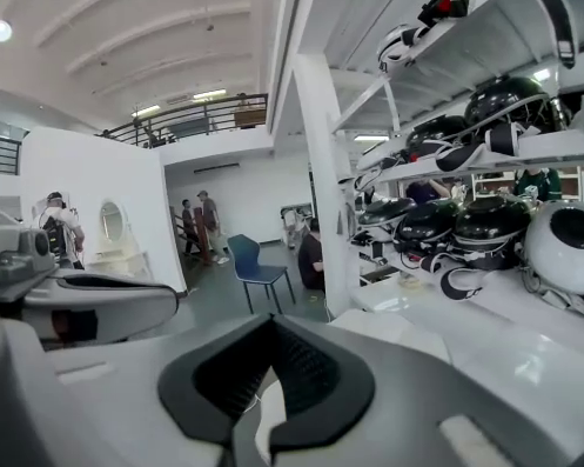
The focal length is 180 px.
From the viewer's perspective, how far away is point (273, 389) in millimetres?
719

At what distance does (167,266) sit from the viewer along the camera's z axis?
6.583ft

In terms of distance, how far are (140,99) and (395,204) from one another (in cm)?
774.1

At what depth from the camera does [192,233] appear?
346.1 cm

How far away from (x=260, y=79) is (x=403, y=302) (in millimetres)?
5662

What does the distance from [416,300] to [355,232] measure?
2.081 feet

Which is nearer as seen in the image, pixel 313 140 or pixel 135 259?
pixel 313 140

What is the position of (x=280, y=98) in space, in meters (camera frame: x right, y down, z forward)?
(-0.123, -1.808, 2.008)

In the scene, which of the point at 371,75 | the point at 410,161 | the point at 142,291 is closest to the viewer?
the point at 142,291

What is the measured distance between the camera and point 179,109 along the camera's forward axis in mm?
2922

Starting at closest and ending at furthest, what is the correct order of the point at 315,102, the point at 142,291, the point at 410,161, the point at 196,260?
the point at 142,291
the point at 410,161
the point at 315,102
the point at 196,260

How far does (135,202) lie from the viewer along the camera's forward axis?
1.789 meters

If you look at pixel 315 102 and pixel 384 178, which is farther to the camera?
pixel 315 102

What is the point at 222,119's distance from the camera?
3380 mm

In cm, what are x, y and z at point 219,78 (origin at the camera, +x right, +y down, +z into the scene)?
(-227.7, -510.9, 432.6)

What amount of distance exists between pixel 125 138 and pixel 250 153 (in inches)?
128.94

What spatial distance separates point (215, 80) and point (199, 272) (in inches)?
236.92

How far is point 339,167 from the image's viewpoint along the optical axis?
49.60 inches

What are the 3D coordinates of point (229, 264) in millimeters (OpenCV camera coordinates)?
(-1264, 634, 3440)

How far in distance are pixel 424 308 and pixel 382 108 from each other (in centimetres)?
122.4

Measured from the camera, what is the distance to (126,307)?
0.079m

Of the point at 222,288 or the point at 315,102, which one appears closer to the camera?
the point at 315,102

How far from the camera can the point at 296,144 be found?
154.29 inches
